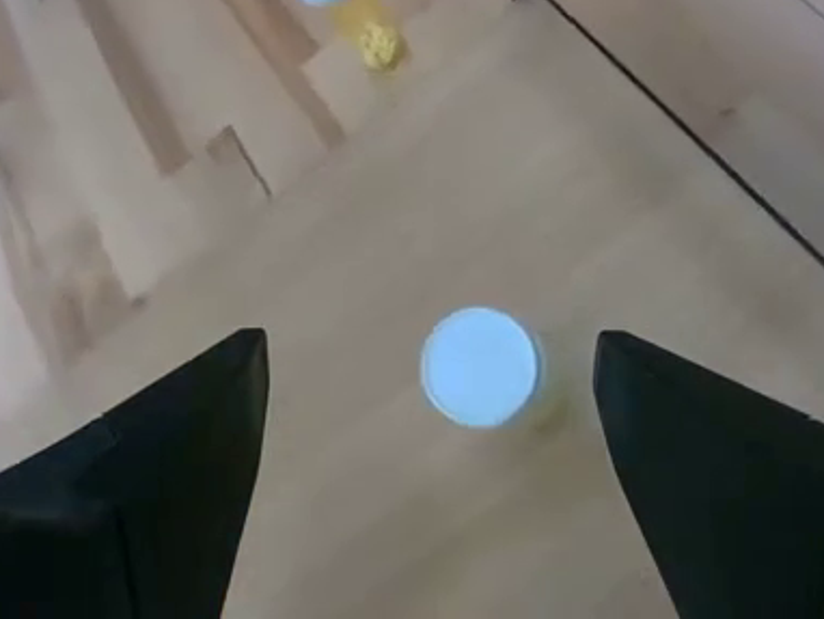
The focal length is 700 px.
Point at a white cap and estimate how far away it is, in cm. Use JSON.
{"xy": [484, 367], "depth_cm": 15.1}
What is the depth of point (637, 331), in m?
0.201
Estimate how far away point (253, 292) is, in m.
0.254
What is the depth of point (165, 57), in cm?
37.1
